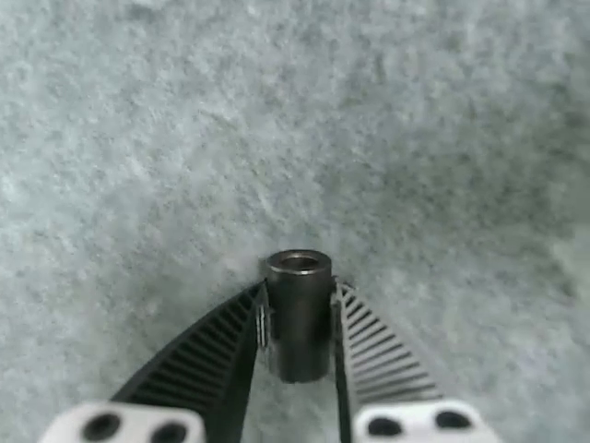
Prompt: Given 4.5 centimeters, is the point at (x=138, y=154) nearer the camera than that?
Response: no

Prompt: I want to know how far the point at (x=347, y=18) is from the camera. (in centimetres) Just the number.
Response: 8.7

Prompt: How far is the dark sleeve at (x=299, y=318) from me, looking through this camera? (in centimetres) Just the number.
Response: 10.9

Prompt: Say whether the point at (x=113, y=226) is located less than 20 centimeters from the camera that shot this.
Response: yes

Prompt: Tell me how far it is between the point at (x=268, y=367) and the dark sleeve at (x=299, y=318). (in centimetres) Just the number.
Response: 2.3

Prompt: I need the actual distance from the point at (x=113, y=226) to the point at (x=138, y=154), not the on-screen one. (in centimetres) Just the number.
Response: 2.4

